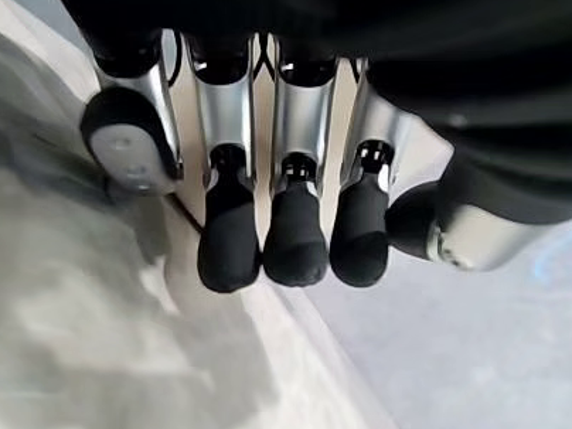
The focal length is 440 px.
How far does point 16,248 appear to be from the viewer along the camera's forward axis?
0.060 m

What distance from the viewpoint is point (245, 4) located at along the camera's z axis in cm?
6.9

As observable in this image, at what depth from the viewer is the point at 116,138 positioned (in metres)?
0.097

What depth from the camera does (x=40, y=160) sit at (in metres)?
0.085

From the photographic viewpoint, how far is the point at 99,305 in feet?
0.227

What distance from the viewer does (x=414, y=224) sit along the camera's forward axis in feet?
0.366

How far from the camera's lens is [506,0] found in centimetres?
4.9

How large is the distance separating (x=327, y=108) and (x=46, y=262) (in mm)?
81

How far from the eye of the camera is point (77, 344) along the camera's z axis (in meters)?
0.059

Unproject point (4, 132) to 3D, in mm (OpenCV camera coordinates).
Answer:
(-51, -15, 80)

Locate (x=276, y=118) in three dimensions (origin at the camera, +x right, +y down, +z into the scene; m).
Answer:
(-0.003, -0.026, 0.123)

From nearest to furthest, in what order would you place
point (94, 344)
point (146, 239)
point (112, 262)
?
point (94, 344) → point (112, 262) → point (146, 239)

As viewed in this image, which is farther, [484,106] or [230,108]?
[230,108]

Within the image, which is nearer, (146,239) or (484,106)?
(484,106)

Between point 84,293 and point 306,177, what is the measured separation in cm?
7.5

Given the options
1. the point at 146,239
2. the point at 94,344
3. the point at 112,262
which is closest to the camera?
the point at 94,344

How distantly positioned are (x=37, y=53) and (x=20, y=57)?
2.1cm

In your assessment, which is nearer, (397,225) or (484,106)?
(484,106)

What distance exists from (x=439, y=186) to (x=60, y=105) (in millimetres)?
100

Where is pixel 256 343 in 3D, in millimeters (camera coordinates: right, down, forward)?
(-9, 39, 132)

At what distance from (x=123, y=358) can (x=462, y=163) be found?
0.221ft

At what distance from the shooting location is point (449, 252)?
4.16 inches
